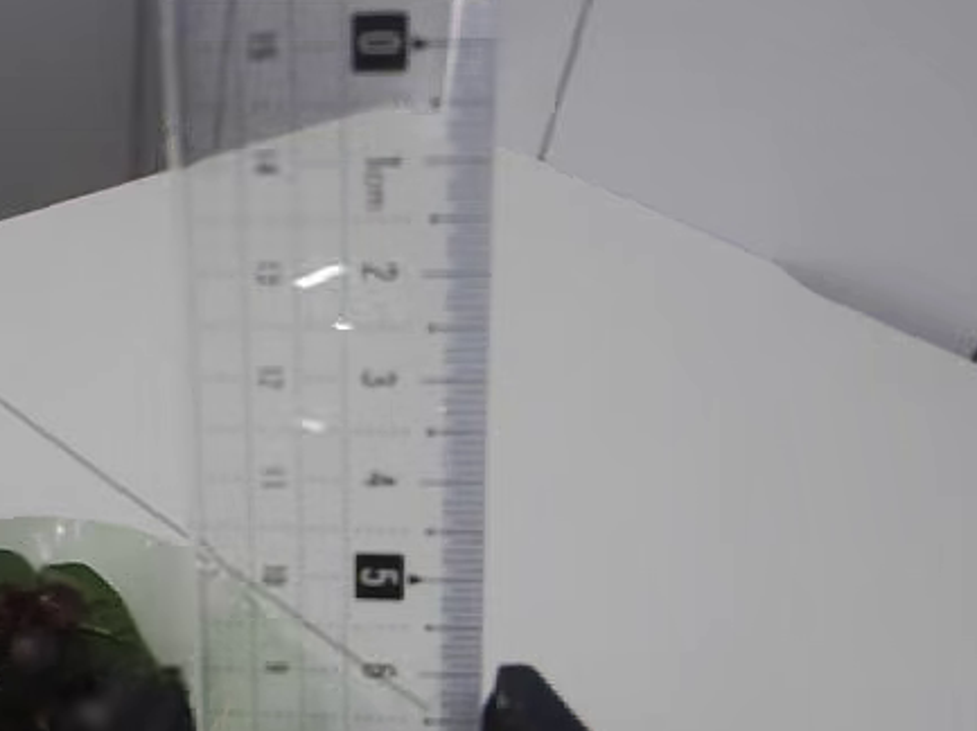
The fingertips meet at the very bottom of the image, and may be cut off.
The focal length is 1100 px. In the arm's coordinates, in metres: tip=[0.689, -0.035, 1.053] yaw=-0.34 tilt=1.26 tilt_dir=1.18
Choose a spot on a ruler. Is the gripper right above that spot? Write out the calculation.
Ruler: pixel (335, 488)
Where the gripper would land: (332, 699)
Offset right in the picture ~ -0.004 m
Offset up in the picture ~ 0.007 m
Picture right, in the arm's axes = (cos(yaw), sin(yaw)) = (cos(-0.34), sin(-0.34)) = (0.943, -0.333)
Picture up, in the arm's axes = (-sin(yaw), cos(yaw)) = (0.333, 0.943)
Move = offset right * picture right + offset up * picture up = -0.004 * (0.943, -0.333) + 0.007 * (0.333, 0.943) = (-0.001, 0.008) m
Goal = tip + move = (0.689, -0.035) + (-0.001, 0.008) = (0.688, -0.027) m
Distance to move = sqrt((-0.001)**2 + 0.008**2) = 0.008 m
Lined up (within 0.02 m)? 0.008 < 0.02, so yes
